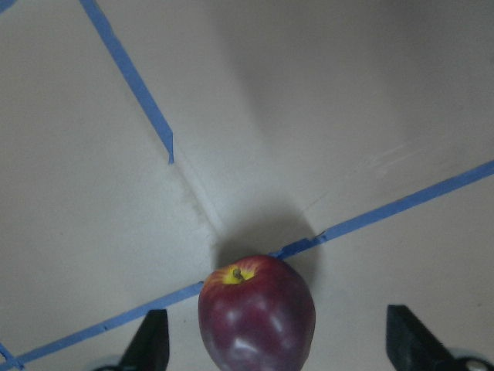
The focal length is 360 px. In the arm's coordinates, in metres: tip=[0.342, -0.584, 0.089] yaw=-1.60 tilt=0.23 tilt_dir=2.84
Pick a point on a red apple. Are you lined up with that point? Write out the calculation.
Red apple: pixel (256, 304)
Spot straight below the gripper: (274, 226)
Gap right in the image ≈ -0.010 m
Gap up in the image ≈ -0.024 m
Image right, in the arm's axes = (cos(yaw), sin(yaw)) = (cos(-1.60), sin(-1.60)) = (-0.029, -1.000)
Image up, in the arm's axes = (-sin(yaw), cos(yaw)) = (1.000, -0.029)
Move = gap right · image right + gap up · image up = -0.010 · (-0.029, -1.000) + (-0.024) · (1.000, -0.029) = (-0.024, 0.011) m
New position = tip + move = (0.342, -0.584) + (-0.024, 0.011) = (0.318, -0.573) m
Length of the move = √((-0.024)² + 0.011²) = 0.026 m
Lined up (within 0.02 m)? 0.026 ≥ 0.02, so no
